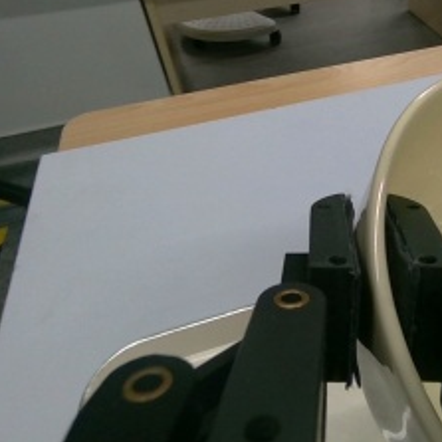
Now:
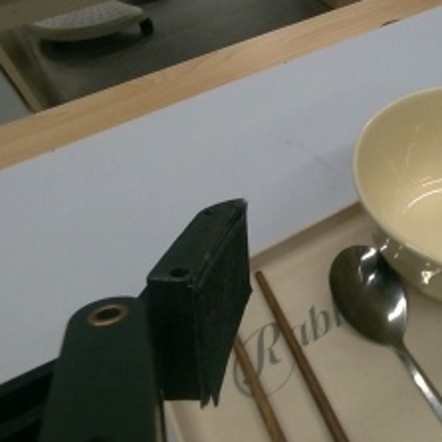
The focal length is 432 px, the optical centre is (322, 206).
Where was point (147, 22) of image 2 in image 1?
[277, 34]
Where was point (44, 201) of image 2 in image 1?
[272, 142]
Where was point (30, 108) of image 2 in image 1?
[172, 91]
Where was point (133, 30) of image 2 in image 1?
[263, 39]
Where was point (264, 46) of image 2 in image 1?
[435, 56]
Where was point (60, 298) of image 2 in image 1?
[294, 211]
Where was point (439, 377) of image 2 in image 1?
out of view
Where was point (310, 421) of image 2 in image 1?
out of view
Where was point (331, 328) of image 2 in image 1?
out of view
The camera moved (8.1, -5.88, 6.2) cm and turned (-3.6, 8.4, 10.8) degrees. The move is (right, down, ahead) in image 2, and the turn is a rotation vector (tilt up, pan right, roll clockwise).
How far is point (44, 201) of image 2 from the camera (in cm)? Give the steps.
In image 1: (272, 142)
Lens distortion: small
With the camera's turn undone = (272, 142) rotated by (3.6, -8.4, -10.8) degrees = (191, 129)
Disparity in x = 191 - 44 = 147 px
Pixels from centre = 191 - 322 = -131 px
Depth = (focal length * move right - pixels from centre * move ahead) / disparity = (432 * 8.1 - (-131) * 6.2) / 147 = (3499.2 - (-812.2)) / 147 = 4311.4 / 147 = 29.3 cm
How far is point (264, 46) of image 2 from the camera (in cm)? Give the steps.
In image 1: (435, 56)
Lens distortion: small
With the camera's turn undone = (435, 56) rotated by (3.6, -8.4, -10.8) degrees = (339, 16)
Disparity in x = 339 - 264 = 75 px
Pixels from centre = 339 - 322 = 17 px
Depth = (focal length * move right - pixels from centre * move ahead) / disparity = (432 * 8.1 - 17 * 6.2) / 75 = (3499.2 - 105.4) / 75 = 3393.8 / 75 = 45.3 cm
